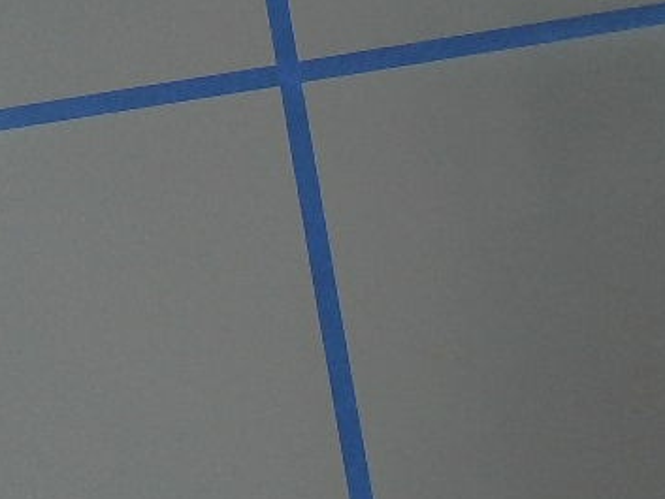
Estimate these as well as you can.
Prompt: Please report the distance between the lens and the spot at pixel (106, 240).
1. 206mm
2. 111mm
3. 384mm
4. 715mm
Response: 3. 384mm

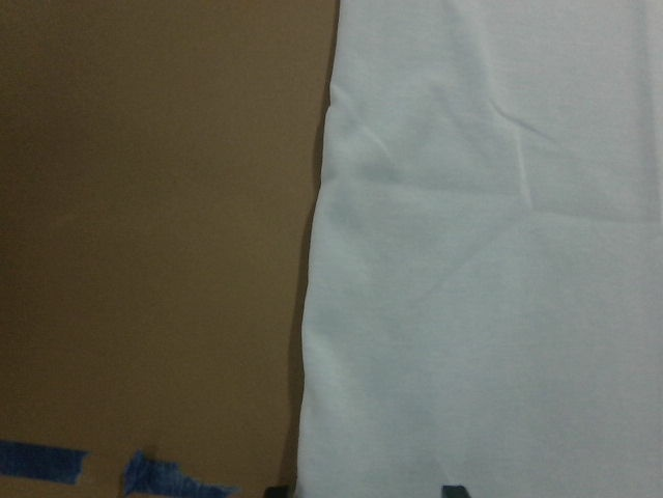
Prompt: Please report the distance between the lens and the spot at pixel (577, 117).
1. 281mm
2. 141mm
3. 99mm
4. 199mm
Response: 4. 199mm

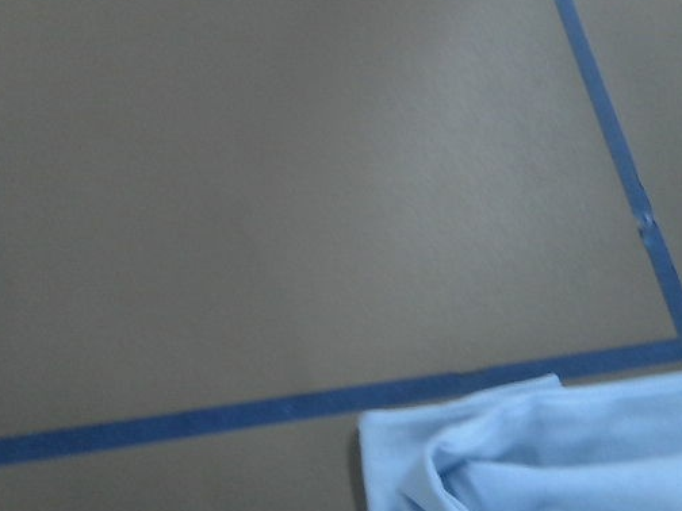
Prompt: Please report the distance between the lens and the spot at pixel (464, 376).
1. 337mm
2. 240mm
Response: 2. 240mm

